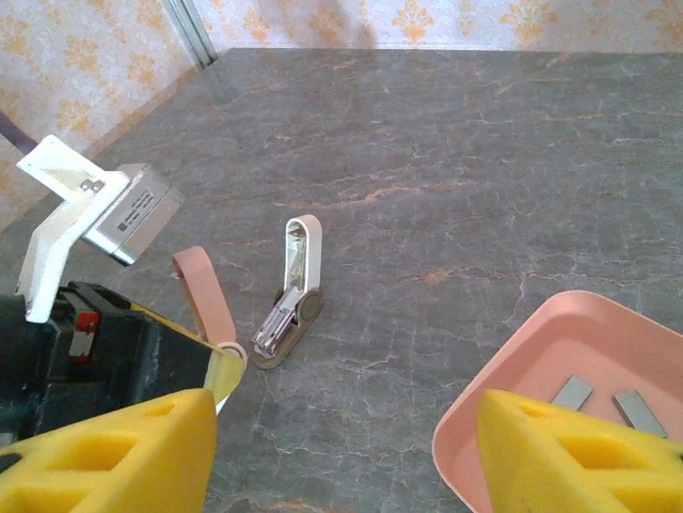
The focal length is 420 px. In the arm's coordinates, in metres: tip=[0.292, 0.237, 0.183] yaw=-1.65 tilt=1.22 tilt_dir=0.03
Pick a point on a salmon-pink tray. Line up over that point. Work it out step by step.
Salmon-pink tray: pixel (513, 341)
Spot straight below the gripper: below the image
Offset right in the image ≈ 0.060 m
Offset up in the image ≈ 0.081 m
Image right, in the arm's axes = (cos(yaw), sin(yaw)) = (cos(-1.65), sin(-1.65)) = (-0.079, -0.997)
Image up, in the arm's axes = (-sin(yaw), cos(yaw)) = (0.997, -0.079)
Move = offset right · image right + offset up · image up = 0.060 · (-0.079, -0.997) + 0.081 · (0.997, -0.079) = (0.076, -0.066) m
Target = tip + move = (0.292, 0.237) + (0.076, -0.066) = (0.368, 0.171) m
Distance to move = √(0.076² + (-0.066)²) = 0.101 m
Lined up to begin with (within 0.02 m)? 0.101 ≥ 0.02, so no
